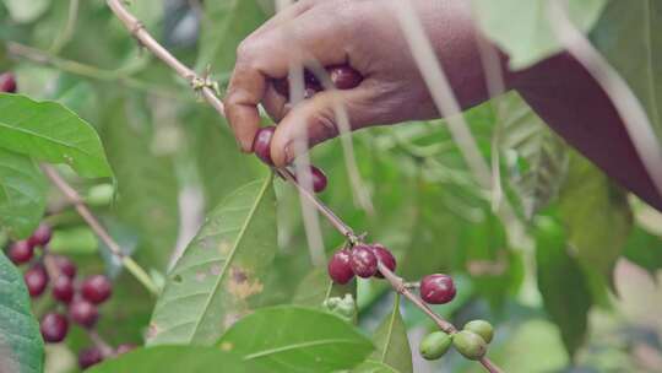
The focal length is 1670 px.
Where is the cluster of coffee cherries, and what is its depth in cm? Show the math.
Position in the image: (63, 293)
Opposite edges: (27, 239), (106, 357)
Apparent span = sqrt((106 - 27)^2 + (357 - 239)^2) = 142 px
Actual span ≈ 7.4 cm
Distance from the camera = focal length * actual span / apparent span = 1670 * 7.4 / 142 = 87.0 cm
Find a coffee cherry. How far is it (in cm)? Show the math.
Position in the image: (264, 144)
Opposite edges: (262, 161), (265, 126)
Apparent span = sqrt((265 - 262)^2 + (161 - 126)^2) = 35 px
Actual span ≈ 1.5 cm
Distance from the camera = focal length * actual span / apparent span = 1670 * 1.5 / 35 = 71.6 cm
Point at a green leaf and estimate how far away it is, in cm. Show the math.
Position in the image: (220, 270)
Opposite edges: (173, 342), (271, 178)
Apparent span = sqrt((271 - 173)^2 + (342 - 178)^2) = 191 px
Actual span ≈ 8.3 cm
Distance from the camera = focal length * actual span / apparent span = 1670 * 8.3 / 191 = 72.6 cm
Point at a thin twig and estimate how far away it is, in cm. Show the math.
Position in the image: (99, 228)
Opposite edges: (43, 165), (156, 295)
Apparent span = sqrt((156 - 43)^2 + (295 - 165)^2) = 172 px
Actual span ≈ 8.7 cm
Distance from the camera = focal length * actual span / apparent span = 1670 * 8.7 / 172 = 84.5 cm
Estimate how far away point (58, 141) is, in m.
0.710
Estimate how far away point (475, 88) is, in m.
0.716
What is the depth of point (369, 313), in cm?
113.0
